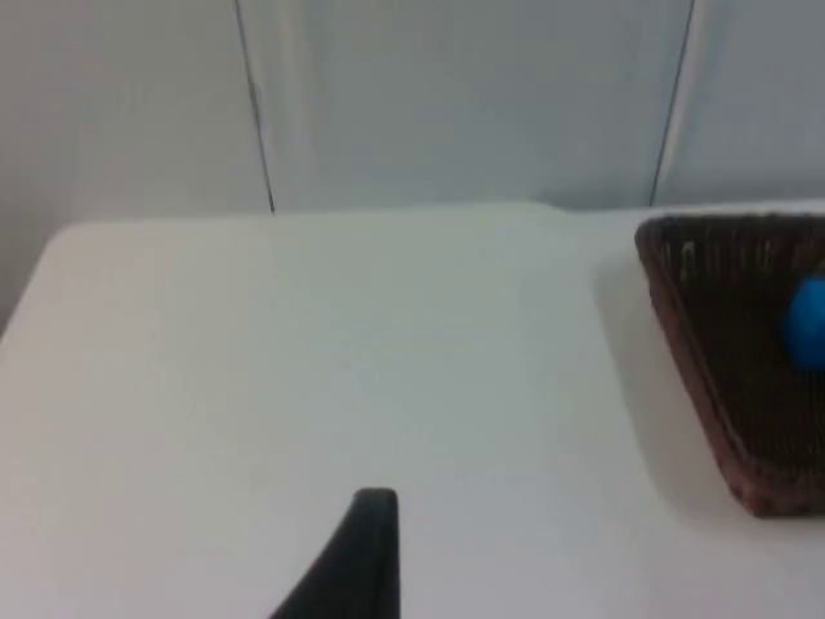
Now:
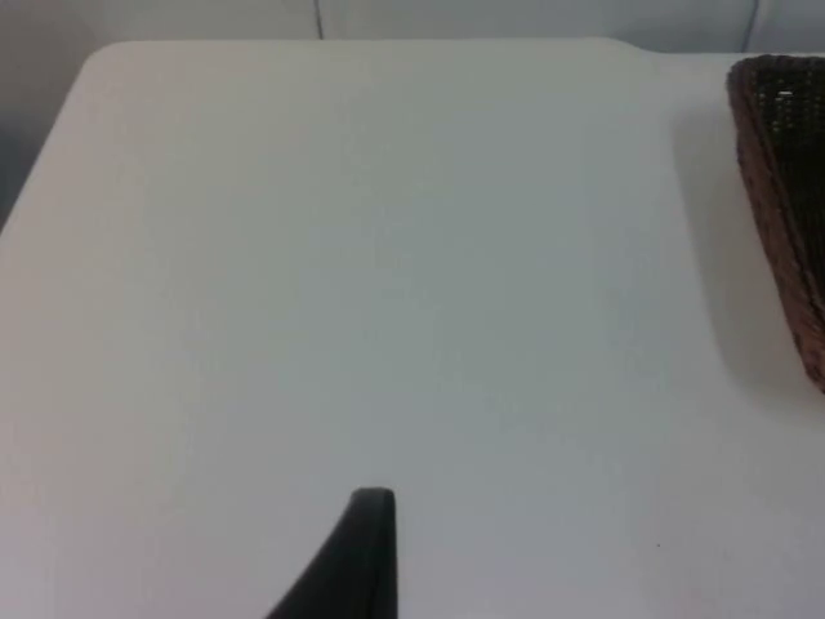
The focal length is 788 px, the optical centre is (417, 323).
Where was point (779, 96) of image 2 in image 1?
[683, 248]
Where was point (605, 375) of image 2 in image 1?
[552, 509]
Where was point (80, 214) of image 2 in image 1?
[48, 386]
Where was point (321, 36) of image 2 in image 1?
[273, 209]
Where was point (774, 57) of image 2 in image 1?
[674, 218]
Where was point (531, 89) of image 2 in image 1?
[466, 249]
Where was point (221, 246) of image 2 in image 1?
[185, 408]
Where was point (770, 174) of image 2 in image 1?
[678, 318]
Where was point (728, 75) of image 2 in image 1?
[636, 233]
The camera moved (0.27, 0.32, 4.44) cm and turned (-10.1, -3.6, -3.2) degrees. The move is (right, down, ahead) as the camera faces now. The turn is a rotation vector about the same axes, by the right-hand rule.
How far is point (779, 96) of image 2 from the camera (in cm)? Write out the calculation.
Match in image 1: (683, 248)
Lens distortion: small
With the camera's turn undone = (683, 248) rotated by (10.1, 3.6, 3.2) degrees = (757, 118)
Shift in x = 757 - 779 = -22 px
Pixels from centre = 757 - 417 = 340 px
Depth = (focal length × move right - pixels from centre × move ahead) / shift = (788 × 0.27 - 340 × 4.44) / (-22) = (212.76 - 1509.6) / (-22) = -1296.84 / (-22) = 58.9 cm
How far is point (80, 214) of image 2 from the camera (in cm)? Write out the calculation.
Match in image 1: (48, 386)
Lens distortion: small
With the camera's turn undone = (48, 386) rotated by (10.1, 3.6, 3.2) degrees = (107, 228)
Shift in x = 107 - 80 = 27 px
Pixels from centre = 107 - 417 = -310 px
Depth = (focal length × move right - pixels from centre × move ahead) / shift = (788 × 0.27 - (-310) × 4.44) / 27 = (212.76 - (-1376.4)) / 27 = 1589.16 / 27 = 58.9 cm
